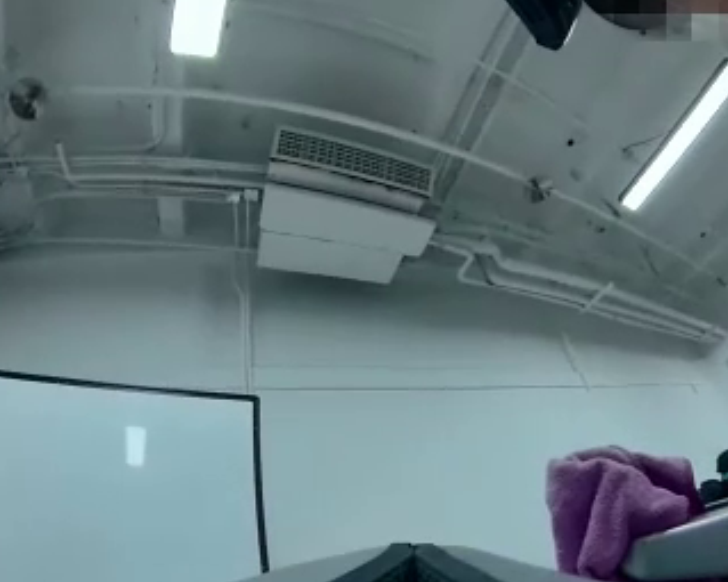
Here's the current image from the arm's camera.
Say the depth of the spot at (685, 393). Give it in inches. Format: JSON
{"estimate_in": 110}
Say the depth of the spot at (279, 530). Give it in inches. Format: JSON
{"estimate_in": 50}
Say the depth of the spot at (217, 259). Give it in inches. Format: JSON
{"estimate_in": 89}
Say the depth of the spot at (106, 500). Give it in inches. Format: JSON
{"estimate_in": 25}
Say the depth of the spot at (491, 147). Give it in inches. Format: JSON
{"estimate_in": 99}
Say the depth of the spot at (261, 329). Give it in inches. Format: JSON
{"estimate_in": 79}
